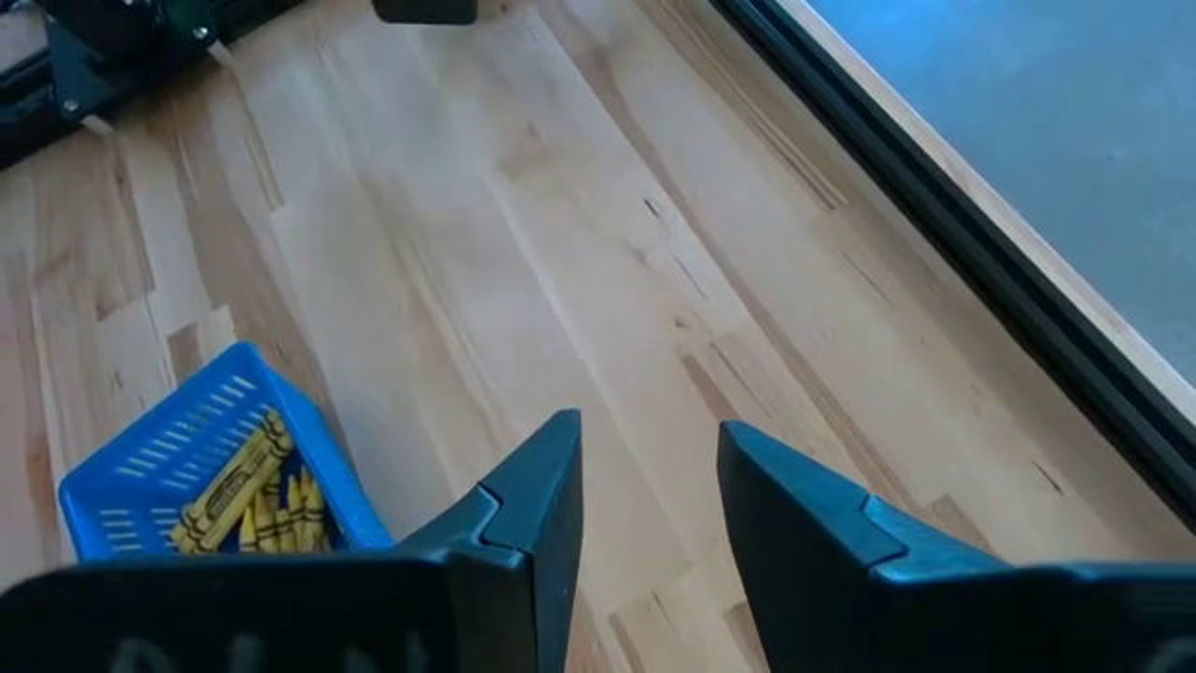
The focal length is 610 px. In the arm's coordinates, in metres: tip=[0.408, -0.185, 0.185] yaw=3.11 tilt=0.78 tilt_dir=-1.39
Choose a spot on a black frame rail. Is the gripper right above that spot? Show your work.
Black frame rail: at (1090, 367)
Going straight down, the gripper lands at: (715, 534)
Error right in the picture ≈ 0.168 m
Error up in the picture ≈ 0.066 m
Picture right, in the arm's axes = (cos(yaw), sin(yaw)) = (cos(3.11), sin(3.11)) = (-1.000, 0.032)
Picture up, in the arm's axes = (-sin(yaw), cos(yaw)) = (-0.032, -1.000)
Move = error right * picture right + error up * picture up = 0.168 * (-1.000, 0.032) + 0.066 * (-0.032, -1.000) = (-0.170, -0.061) m
Target = tip + move = (0.408, -0.185) + (-0.170, -0.061) = (0.238, -0.246) m
Distance to move = sqrt((-0.170)^2 + (-0.061)^2) = 0.181 m
Lined up (within 0.02 m)? 0.181 >= 0.02, so no
